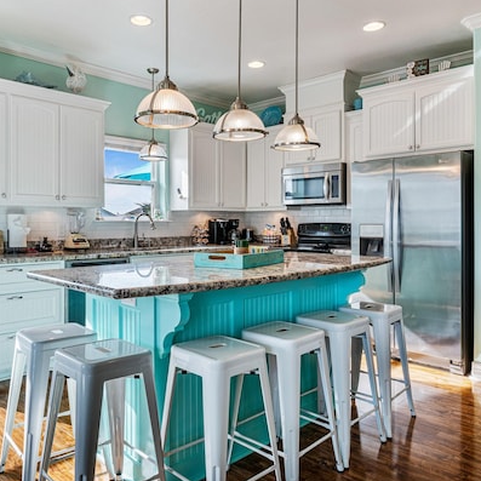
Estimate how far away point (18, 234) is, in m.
3.979
